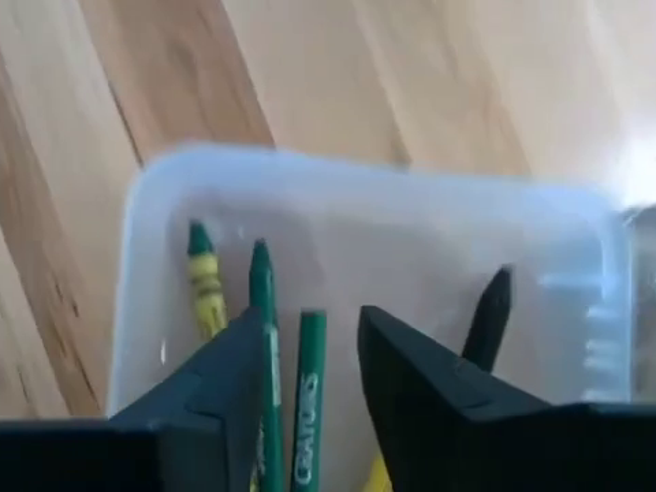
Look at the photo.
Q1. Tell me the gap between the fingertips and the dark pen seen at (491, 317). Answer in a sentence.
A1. Right now, the dark pen seen at (491, 317) is 7.6 cm from the gripper tips.

